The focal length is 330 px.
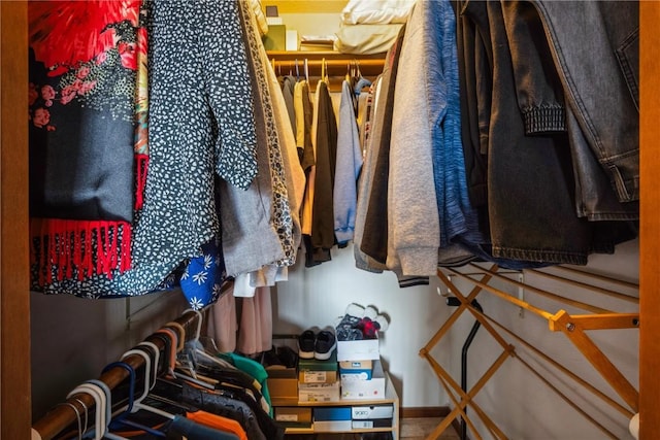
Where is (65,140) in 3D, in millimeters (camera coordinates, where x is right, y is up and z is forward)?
(-359, 108, 451)

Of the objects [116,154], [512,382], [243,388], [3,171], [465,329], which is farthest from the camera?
[465,329]

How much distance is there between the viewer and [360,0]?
1.44 meters

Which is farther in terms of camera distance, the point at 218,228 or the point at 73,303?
the point at 73,303

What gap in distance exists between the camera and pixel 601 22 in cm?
44

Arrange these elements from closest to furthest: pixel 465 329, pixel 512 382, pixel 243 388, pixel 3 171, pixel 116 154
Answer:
pixel 3 171, pixel 116 154, pixel 243 388, pixel 512 382, pixel 465 329

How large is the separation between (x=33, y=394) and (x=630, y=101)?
113 centimetres

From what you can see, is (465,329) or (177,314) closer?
(177,314)

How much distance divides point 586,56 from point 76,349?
115 centimetres

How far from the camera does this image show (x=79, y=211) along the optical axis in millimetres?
449

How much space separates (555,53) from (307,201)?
92 cm

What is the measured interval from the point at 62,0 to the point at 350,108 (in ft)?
3.31

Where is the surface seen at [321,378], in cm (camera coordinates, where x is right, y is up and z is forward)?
(-4, -77, 162)

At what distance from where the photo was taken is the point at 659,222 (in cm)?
31

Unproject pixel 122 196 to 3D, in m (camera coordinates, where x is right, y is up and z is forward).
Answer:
(-0.28, 0.03, 0.45)

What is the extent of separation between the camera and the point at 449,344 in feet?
6.43

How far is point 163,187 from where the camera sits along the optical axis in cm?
47

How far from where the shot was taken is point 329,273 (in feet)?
6.42

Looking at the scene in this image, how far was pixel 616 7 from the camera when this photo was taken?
427 millimetres

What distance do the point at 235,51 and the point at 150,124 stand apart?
0.16 m

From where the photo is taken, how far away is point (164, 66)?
0.50 meters

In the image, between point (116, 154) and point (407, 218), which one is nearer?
point (116, 154)

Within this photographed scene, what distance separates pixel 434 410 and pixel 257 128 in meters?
1.99
